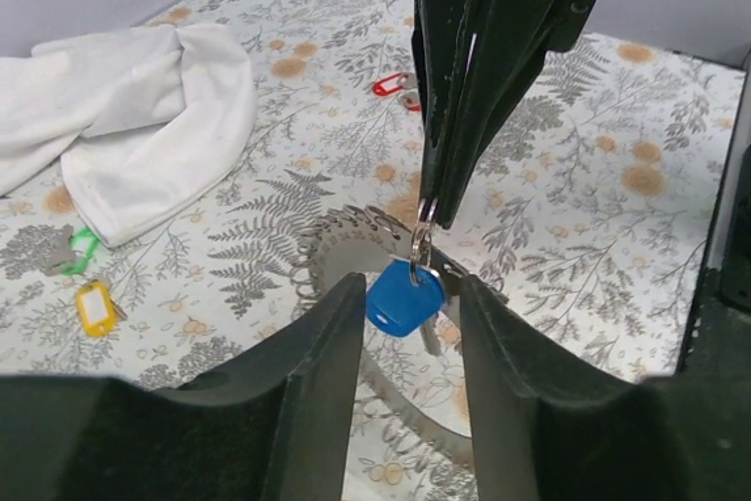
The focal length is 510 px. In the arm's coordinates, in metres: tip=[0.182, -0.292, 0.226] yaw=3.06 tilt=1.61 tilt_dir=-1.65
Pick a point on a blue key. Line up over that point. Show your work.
Blue key: pixel (400, 304)
Going straight down, the gripper lands at: (410, 322)
Gap right in the picture ≈ -0.003 m
Gap up in the picture ≈ 0.005 m
Picture right, in the arm's axes = (cos(yaw), sin(yaw)) = (cos(3.06), sin(3.06)) = (-0.997, 0.082)
Picture up, in the arm's axes = (-sin(yaw), cos(yaw)) = (-0.082, -0.997)
Move = gap right × picture right + gap up × picture up = -0.003 × (-0.997, 0.082) + 0.005 × (-0.082, -0.997) = (0.003, -0.005) m
New position = tip + move = (0.182, -0.292) + (0.003, -0.005) = (0.185, -0.297) m
Distance to move = √(0.003² + (-0.005)²) = 0.006 m
Lined up before the move (within 0.02 m)? 0.006 < 0.02, so yes
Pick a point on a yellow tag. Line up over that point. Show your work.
Yellow tag: pixel (95, 304)
Going straight down, the gripper lands at: (410, 322)
Gap right in the picture ≈ -0.246 m
Gap up in the picture ≈ 0.123 m
Picture right, in the arm's axes = (cos(yaw), sin(yaw)) = (cos(3.06), sin(3.06)) = (-0.997, 0.082)
Picture up, in the arm's axes = (-sin(yaw), cos(yaw)) = (-0.082, -0.997)
Move = gap right × picture right + gap up × picture up = -0.246 × (-0.997, 0.082) + 0.123 × (-0.082, -0.997) = (0.235, -0.143) m
New position = tip + move = (0.182, -0.292) + (0.235, -0.143) = (0.417, -0.435) m
Distance to move = √(0.235² + (-0.143)²) = 0.275 m
Lined up before the move (within 0.02 m)? 0.275 ≥ 0.02, so no
